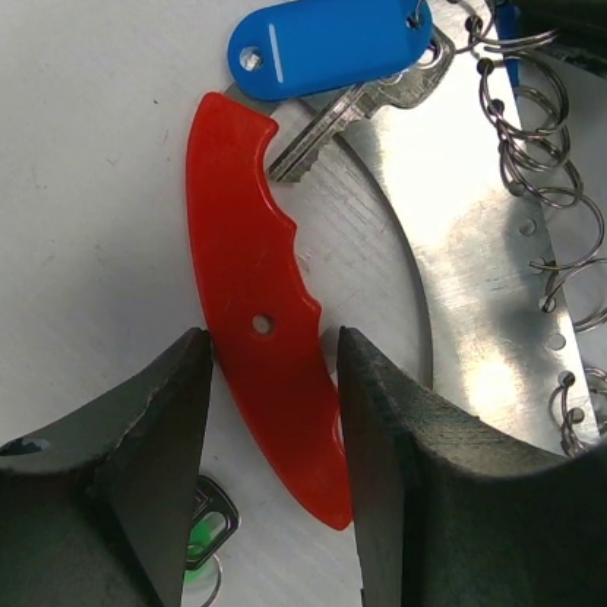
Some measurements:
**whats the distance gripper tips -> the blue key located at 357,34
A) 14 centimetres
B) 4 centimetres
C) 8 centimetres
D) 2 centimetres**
C

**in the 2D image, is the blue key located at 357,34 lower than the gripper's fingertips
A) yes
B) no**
B

